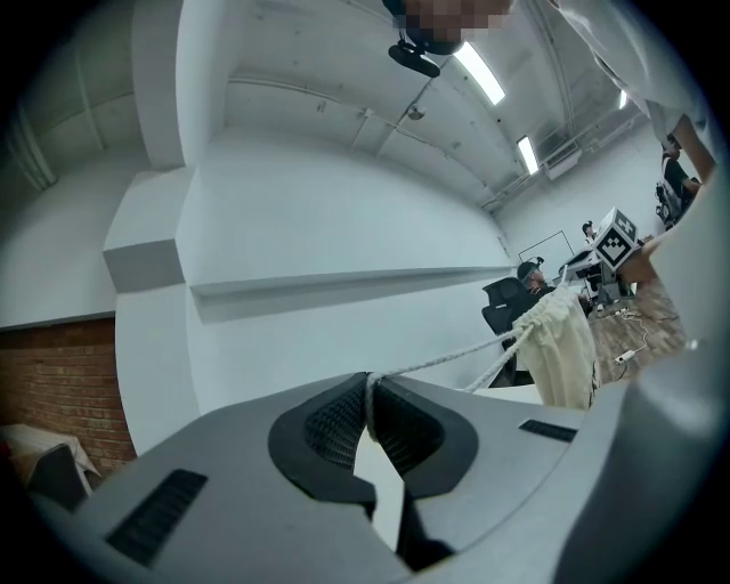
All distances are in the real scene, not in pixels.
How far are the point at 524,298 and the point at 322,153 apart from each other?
2100 mm

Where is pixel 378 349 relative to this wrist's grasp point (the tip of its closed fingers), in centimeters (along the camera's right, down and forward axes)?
(8.0, 35.8, 103.4)

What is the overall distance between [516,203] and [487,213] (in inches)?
34.59

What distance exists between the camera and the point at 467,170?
2.371 metres

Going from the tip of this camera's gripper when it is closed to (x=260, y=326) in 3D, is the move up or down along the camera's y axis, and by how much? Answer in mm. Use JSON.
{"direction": "down", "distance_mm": 149}

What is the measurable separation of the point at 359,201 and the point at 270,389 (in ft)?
4.901

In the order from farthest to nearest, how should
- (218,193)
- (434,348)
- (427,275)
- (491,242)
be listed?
1. (491,242)
2. (427,275)
3. (434,348)
4. (218,193)

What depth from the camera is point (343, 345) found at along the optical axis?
3.421ft

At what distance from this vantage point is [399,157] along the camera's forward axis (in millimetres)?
1977

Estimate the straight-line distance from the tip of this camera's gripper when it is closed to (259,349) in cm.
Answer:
93.3

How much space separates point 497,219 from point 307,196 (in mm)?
4991

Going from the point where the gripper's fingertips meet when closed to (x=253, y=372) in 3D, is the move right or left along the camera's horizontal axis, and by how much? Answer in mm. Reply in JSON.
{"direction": "left", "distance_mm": 581}

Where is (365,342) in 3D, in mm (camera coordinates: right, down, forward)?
(2, 353, 1117)

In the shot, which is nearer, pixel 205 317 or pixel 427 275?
pixel 205 317

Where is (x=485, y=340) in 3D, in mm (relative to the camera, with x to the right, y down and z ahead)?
(1517, 643, 1880)

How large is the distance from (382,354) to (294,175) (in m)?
1.499

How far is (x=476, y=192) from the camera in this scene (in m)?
2.969

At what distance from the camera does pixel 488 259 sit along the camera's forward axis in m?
2.472

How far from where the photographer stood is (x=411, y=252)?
4.822ft

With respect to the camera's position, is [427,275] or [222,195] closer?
[222,195]

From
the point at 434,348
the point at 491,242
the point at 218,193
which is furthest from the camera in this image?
the point at 491,242

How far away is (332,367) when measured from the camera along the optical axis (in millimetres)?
955

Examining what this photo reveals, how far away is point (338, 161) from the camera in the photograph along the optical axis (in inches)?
57.36

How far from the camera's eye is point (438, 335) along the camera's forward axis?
147.9 cm

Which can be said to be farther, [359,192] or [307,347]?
[359,192]

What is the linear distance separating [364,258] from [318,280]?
1.153 feet

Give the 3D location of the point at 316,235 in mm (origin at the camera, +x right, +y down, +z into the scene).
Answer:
(-313, -350, 1060)
